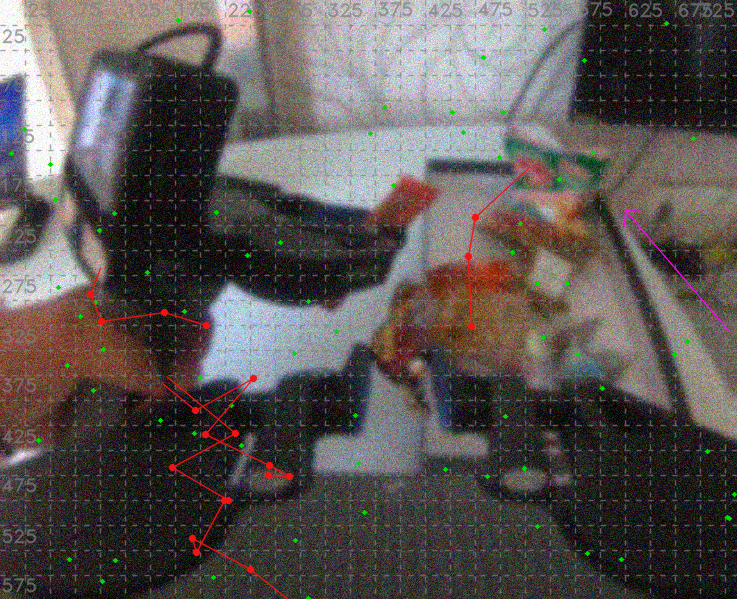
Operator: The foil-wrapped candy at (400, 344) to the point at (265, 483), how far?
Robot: 3.7 in.
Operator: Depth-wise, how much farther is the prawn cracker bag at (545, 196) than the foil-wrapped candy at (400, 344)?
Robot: 7.3 in.
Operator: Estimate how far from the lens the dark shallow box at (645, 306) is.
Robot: 11.2 in.
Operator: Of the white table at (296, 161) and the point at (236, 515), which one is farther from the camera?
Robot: The white table at (296, 161).
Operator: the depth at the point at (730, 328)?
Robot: 27.9 in.
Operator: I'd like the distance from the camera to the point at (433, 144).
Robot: 20.5 in.
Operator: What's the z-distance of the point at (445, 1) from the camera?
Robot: 20.4 in.
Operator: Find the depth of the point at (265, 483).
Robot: 2.4 in.
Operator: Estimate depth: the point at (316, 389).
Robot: 3.7 in.
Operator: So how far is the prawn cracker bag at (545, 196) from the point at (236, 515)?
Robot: 13.5 in.
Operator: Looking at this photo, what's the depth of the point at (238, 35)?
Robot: 19.5 in.
